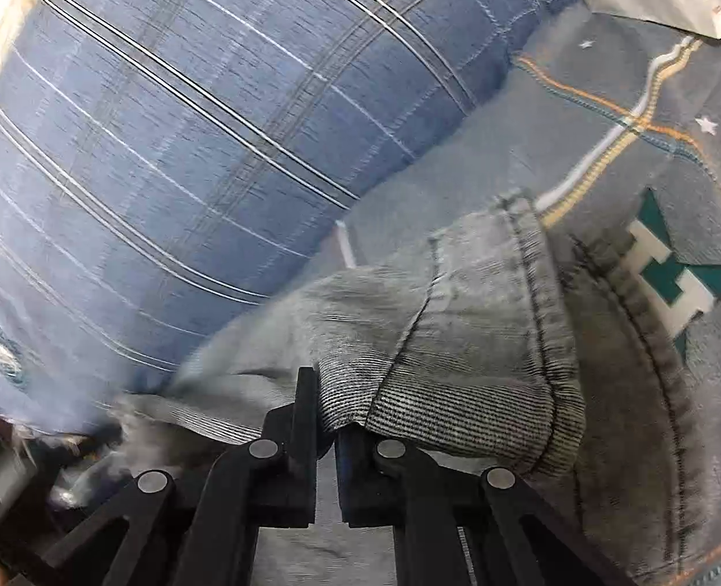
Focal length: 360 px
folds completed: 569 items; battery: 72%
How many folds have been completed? 569 items have been folded.
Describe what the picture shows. A black two-fingered gripper is closing on a piece of grey stitched fabric, with blue plaid cloth and a patterned grey fabric around it.
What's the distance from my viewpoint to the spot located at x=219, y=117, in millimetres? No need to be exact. roughly 278 mm
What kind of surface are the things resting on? A grey patterned fabric surface
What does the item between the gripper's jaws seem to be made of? It seems to be made of grey denim-like fabric.
